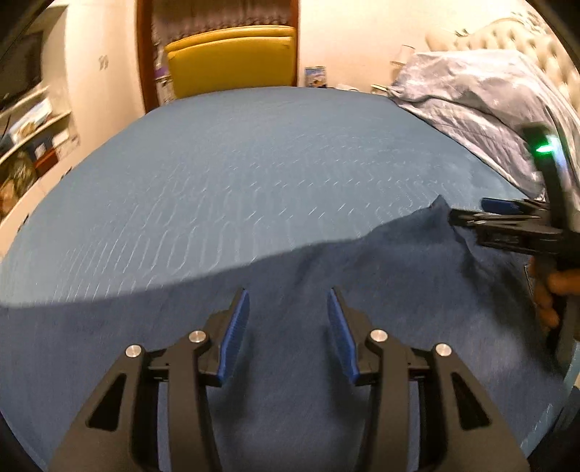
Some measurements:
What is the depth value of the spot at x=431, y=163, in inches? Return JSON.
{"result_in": 16.8}
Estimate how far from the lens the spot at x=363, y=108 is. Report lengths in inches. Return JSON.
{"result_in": 31.1}
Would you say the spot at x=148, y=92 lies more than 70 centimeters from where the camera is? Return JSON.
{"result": true}
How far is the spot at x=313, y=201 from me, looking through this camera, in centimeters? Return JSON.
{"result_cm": 29.3}
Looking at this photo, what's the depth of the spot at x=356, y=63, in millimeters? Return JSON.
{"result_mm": 1584}
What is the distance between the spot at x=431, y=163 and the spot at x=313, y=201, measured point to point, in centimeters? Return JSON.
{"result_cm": 35.6}
